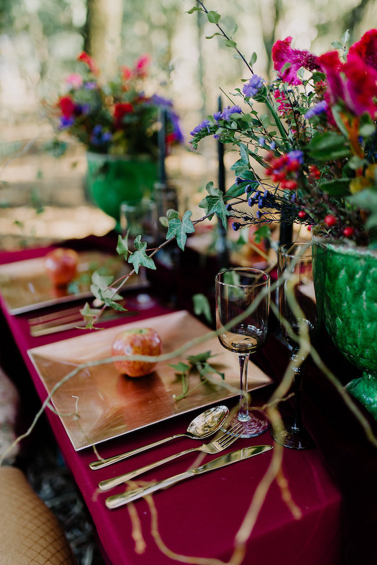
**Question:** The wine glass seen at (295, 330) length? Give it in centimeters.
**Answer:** 23.1 cm.

